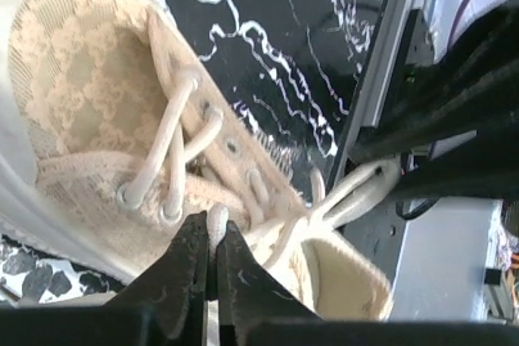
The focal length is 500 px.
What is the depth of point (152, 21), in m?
0.166
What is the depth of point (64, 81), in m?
0.156
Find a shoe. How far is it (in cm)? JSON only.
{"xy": [13, 64], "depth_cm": 12.9}
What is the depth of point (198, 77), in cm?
17.7
